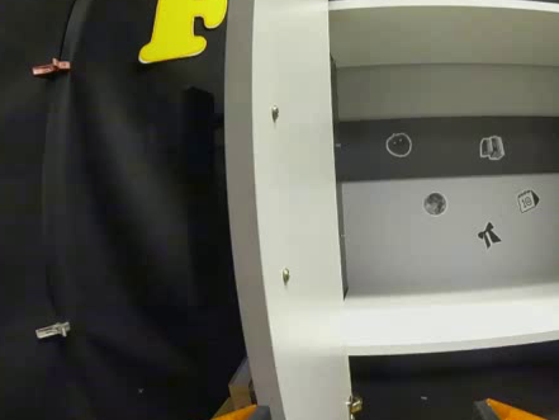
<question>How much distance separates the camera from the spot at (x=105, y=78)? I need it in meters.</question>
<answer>roughly 0.932 meters</answer>
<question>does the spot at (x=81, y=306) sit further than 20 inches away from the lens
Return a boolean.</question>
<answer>true</answer>
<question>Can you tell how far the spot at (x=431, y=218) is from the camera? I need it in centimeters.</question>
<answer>roughly 65.4 centimeters</answer>
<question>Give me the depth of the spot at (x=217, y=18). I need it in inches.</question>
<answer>roughly 36.6 inches</answer>
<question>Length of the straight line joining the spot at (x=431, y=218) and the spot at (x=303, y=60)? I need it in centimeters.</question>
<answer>roughly 46.4 centimeters</answer>
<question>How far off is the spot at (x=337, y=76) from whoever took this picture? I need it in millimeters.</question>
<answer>roughly 681 millimeters</answer>
